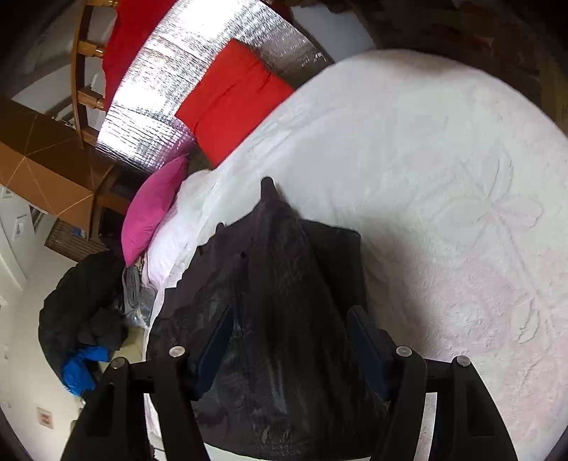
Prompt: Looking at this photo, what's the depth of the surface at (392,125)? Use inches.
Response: 8.4

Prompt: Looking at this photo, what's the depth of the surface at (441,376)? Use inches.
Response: 2.3

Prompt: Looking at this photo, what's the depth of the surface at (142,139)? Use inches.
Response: 31.3

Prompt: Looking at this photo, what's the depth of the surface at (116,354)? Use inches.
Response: 26.0

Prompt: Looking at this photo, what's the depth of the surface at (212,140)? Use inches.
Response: 27.4

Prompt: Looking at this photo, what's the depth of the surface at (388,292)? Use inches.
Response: 6.6

